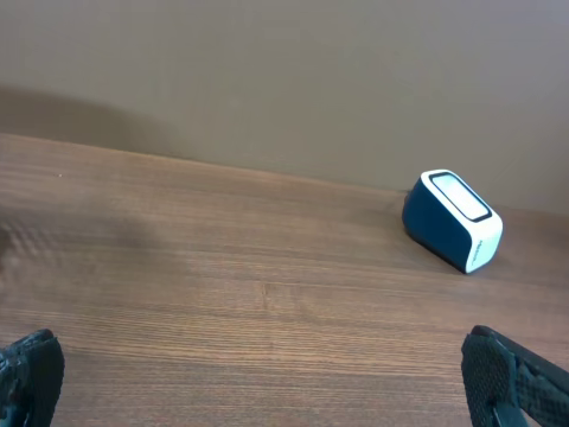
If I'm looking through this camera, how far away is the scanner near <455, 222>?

The depth is 47.9 cm.

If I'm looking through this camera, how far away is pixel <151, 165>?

The depth is 55.5 cm.

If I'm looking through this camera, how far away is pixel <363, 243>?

The depth is 50.2 cm.

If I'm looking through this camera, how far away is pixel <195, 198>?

The depth is 50.3 cm.

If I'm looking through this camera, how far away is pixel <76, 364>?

The depth is 26.3 cm.

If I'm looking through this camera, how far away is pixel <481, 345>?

The depth is 8.7 cm.

